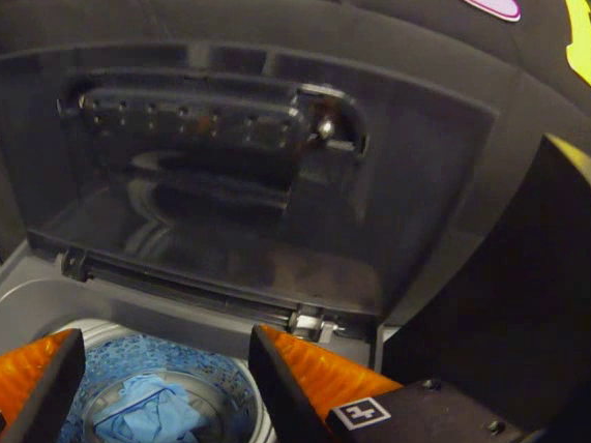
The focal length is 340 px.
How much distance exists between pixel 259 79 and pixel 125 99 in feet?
0.280

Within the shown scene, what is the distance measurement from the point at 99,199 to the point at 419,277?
0.262 metres

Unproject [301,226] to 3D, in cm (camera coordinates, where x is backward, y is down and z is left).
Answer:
(-23.0, 0.4, -0.4)

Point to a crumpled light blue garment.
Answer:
(150, 421)

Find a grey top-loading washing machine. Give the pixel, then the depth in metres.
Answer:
(16, 305), 0.215 metres

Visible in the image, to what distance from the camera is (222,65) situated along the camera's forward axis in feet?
0.539

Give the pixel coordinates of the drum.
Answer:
(128, 356)

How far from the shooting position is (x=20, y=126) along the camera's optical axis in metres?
0.188

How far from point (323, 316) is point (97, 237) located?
21.1 centimetres

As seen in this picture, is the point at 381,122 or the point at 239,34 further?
the point at 239,34

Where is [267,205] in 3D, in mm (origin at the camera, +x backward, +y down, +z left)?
(-222, -12, 18)

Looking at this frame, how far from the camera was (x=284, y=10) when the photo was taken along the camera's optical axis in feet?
1.287

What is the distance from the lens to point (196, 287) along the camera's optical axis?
267 millimetres

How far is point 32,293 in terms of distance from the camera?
23.2cm

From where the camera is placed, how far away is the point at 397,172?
0.656ft

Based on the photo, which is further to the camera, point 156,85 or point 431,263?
point 431,263

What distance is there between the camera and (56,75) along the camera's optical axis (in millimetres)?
163

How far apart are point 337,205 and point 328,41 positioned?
34.4 cm

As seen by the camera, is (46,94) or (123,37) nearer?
(46,94)

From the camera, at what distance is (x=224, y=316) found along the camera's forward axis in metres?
0.265
